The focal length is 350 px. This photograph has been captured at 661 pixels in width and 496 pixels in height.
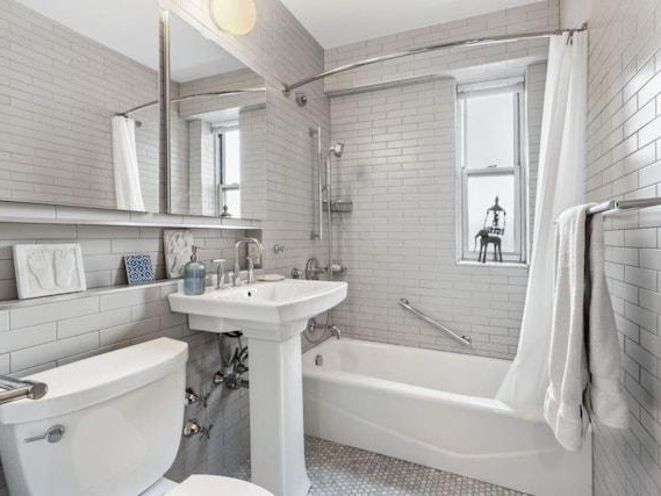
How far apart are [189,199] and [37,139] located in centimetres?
63

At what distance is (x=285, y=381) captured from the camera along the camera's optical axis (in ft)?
5.10

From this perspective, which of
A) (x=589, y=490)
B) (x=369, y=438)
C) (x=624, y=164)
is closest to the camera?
(x=624, y=164)

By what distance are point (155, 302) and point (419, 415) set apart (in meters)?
1.45

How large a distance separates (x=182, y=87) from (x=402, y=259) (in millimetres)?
1867

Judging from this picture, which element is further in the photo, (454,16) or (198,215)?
(454,16)

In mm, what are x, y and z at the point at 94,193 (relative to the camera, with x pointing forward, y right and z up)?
(1265, -845, 196)

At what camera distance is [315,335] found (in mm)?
2660

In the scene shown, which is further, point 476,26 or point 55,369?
point 476,26

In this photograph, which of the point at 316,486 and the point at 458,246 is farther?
the point at 458,246

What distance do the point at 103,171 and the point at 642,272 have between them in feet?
6.11

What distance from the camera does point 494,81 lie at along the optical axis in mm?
2580

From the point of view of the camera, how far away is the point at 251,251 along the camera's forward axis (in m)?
2.10

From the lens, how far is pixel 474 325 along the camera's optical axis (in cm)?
254

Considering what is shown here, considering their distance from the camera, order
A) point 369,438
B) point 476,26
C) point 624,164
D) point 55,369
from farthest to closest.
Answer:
point 476,26, point 369,438, point 624,164, point 55,369

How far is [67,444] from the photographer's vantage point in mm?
878

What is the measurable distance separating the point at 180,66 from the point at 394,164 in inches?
64.9

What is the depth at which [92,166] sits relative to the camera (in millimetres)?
1257

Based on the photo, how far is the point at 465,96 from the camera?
8.83ft

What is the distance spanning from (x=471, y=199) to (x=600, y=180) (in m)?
1.19

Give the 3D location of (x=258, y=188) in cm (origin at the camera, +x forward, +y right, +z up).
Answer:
(208, -43, 35)

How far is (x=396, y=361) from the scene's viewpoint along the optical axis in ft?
8.71

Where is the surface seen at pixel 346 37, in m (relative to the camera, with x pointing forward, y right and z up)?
(2.67, 0.12, 1.59)
